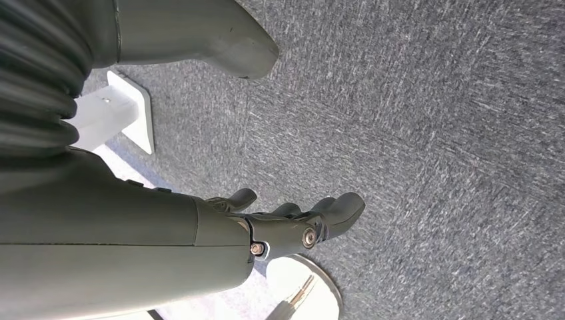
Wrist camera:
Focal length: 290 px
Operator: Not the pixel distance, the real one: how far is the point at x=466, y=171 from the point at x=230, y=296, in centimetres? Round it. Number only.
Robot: 140
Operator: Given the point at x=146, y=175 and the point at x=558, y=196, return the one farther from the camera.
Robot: point at x=146, y=175
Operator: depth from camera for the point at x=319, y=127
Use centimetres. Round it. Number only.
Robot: 80
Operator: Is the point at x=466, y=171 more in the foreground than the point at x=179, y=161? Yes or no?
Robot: yes
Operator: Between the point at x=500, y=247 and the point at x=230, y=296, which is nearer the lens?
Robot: point at x=500, y=247
